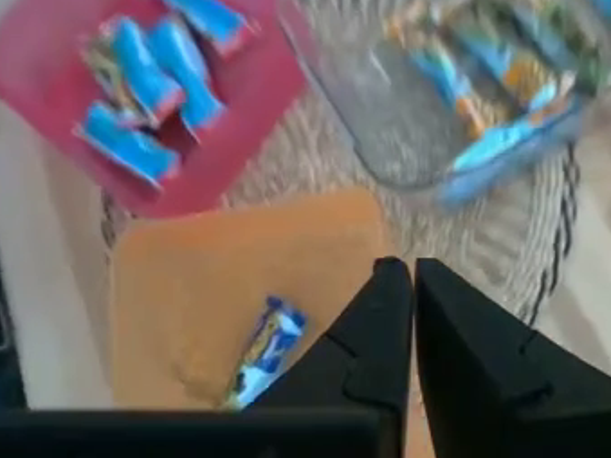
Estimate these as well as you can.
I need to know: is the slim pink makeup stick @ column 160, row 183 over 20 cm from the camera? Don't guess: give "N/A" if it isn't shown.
N/A

